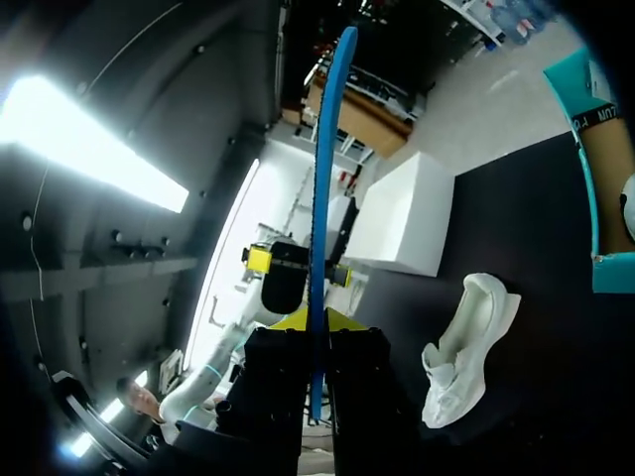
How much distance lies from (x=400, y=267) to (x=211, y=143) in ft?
14.878

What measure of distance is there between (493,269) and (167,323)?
6247 mm

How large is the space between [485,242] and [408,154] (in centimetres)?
282.8

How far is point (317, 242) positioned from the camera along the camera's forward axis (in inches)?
3.54

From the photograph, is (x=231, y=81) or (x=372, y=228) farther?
(x=231, y=81)

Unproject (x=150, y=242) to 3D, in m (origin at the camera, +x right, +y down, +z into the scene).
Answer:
(-2.966, 0.150, 2.819)

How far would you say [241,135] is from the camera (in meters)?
4.696

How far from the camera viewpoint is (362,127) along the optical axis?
10.334ft

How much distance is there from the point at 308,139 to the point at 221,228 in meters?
3.054

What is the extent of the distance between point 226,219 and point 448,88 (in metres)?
5.081

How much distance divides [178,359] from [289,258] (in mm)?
5659

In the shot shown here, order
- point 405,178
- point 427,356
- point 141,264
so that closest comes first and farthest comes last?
point 427,356 → point 405,178 → point 141,264

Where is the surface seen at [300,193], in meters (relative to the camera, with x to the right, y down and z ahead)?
(-0.396, -0.830, 4.294)

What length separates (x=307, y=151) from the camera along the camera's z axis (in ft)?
16.124

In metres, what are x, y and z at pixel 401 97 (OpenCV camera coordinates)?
(1.329, -2.208, 2.698)

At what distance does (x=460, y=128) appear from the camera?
159.5 cm

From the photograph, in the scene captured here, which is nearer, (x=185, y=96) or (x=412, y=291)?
(x=412, y=291)

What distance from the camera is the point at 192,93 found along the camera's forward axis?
7.426ft

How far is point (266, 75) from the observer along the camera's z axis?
10.287 feet

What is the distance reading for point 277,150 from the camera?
4.859m

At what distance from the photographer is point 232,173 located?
4.696m

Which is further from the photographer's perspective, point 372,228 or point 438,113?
point 438,113

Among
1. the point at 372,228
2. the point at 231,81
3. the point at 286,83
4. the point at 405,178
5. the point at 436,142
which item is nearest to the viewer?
the point at 405,178
